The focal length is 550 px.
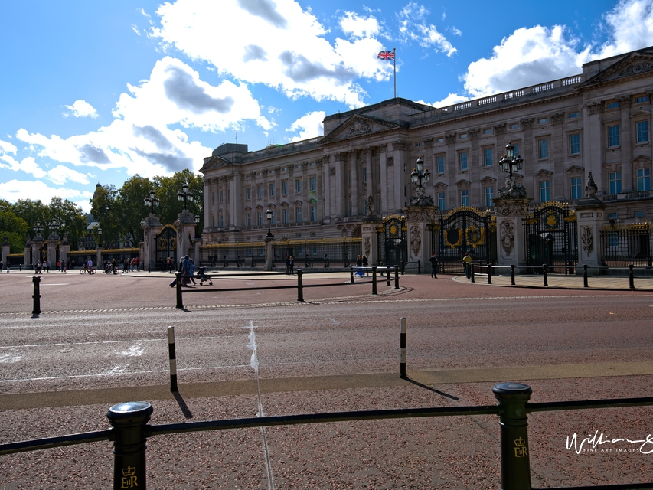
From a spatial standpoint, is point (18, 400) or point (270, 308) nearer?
point (18, 400)

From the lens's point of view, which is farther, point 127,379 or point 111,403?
point 127,379

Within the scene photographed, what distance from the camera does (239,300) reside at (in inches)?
804

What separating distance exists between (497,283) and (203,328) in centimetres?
1687

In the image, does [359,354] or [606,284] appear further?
[606,284]

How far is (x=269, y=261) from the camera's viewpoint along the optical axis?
159ft

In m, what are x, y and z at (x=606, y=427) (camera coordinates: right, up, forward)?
(2.83, -1.85, 5.53)

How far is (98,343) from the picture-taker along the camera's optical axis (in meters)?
10.9

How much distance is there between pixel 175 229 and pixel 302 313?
1565 inches

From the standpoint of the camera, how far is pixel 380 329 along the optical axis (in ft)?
39.3

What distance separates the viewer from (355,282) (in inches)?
806

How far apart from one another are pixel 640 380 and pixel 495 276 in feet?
79.8

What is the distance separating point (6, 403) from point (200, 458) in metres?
3.19

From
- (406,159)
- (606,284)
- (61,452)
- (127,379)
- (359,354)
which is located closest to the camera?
(61,452)

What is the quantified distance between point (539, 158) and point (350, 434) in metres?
62.8

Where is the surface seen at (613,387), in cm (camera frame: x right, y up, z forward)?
(353, -175, 672)

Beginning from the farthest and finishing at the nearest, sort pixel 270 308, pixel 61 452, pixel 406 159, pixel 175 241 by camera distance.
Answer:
pixel 406 159 > pixel 175 241 > pixel 270 308 > pixel 61 452

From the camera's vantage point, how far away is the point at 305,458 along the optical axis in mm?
4854

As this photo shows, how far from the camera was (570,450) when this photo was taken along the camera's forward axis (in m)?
4.96

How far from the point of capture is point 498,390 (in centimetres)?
290

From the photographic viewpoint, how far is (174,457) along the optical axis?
497cm

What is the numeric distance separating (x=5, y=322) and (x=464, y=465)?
13975 millimetres

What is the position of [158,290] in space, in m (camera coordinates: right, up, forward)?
(-8.07, -2.20, 26.92)
